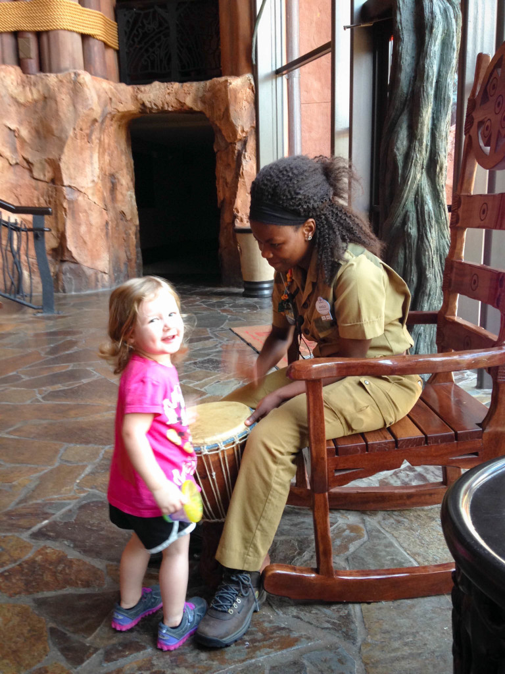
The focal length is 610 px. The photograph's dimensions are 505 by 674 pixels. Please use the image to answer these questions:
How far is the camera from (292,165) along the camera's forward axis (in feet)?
6.73

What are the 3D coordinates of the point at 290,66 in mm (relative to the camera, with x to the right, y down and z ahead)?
(468, -3285, 7434)

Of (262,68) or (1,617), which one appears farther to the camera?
(262,68)

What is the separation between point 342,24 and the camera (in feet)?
14.8

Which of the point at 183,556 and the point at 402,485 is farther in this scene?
the point at 402,485

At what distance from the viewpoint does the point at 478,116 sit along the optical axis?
2.31 meters

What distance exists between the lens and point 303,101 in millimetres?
8047

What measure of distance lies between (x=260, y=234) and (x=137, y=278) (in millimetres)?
488

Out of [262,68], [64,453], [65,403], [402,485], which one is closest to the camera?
[402,485]

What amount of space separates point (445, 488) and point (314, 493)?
2.83 ft

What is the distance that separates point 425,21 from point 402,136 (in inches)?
23.0

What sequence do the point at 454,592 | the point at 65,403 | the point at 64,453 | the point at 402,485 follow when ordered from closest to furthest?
the point at 454,592 → the point at 402,485 → the point at 64,453 → the point at 65,403

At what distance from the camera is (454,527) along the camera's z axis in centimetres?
94

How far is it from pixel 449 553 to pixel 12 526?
1.75m

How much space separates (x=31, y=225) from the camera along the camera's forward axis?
886 centimetres

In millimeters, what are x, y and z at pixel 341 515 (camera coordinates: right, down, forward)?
(373, 744, 2557)

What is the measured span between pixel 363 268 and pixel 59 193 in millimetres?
7459

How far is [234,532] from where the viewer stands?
6.13 ft

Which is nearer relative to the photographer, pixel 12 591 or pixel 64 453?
pixel 12 591

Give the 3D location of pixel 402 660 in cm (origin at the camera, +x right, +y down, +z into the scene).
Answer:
(43, 92, 175)

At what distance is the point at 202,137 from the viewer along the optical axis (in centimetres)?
1331

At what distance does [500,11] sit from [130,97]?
21.6ft

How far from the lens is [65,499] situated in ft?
9.16
